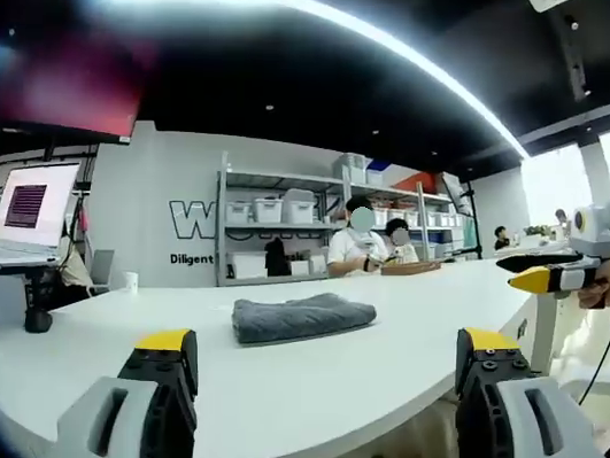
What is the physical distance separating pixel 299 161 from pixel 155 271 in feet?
8.105

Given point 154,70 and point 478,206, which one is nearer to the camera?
point 154,70

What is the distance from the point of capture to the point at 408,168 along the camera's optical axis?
465.1cm

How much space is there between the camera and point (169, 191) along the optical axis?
2621mm

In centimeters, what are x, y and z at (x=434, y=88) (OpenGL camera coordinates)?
(163.9, 181.8, -242.9)

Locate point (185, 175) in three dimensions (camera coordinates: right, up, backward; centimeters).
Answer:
(-150.5, 66.4, -274.0)

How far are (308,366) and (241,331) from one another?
131mm

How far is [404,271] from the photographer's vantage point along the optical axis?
4.263 ft

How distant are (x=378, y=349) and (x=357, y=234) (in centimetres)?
167.2

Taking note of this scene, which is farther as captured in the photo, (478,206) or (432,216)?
(478,206)

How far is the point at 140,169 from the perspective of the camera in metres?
2.381

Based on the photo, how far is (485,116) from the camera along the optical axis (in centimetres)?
238.3

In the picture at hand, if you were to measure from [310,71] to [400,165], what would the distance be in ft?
9.927

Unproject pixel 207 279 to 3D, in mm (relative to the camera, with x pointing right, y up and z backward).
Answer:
(-1182, -605, -2729)

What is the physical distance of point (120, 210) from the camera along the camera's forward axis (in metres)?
2.218

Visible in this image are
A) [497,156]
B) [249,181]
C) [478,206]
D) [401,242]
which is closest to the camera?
[401,242]

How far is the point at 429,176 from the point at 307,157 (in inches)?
119.17

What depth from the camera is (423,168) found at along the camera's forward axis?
467.4 centimetres

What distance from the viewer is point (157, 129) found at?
2.611 metres

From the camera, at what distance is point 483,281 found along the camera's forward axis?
0.644m

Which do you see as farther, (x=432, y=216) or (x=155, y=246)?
(x=432, y=216)

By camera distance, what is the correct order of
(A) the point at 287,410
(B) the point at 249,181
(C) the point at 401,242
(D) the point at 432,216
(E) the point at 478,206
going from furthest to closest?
1. (E) the point at 478,206
2. (D) the point at 432,216
3. (B) the point at 249,181
4. (C) the point at 401,242
5. (A) the point at 287,410

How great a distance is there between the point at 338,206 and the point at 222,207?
6.135 ft
